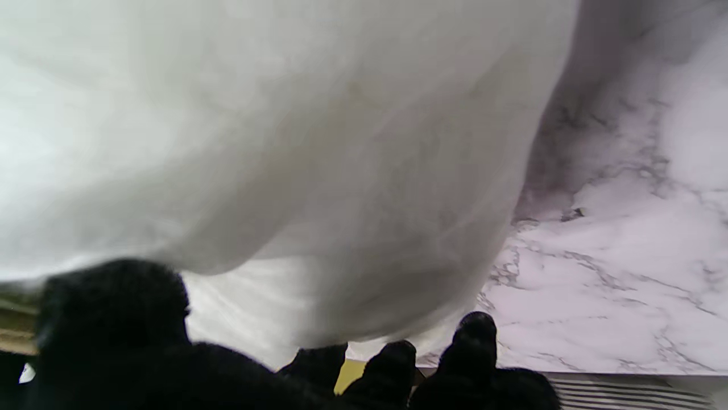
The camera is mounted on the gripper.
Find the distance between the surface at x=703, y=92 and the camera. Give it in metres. Close to 0.114 m.
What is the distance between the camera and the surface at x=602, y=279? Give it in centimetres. Close to 21.4 cm.
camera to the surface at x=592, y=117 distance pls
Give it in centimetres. Around 13.1 cm.
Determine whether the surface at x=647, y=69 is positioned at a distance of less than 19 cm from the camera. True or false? True
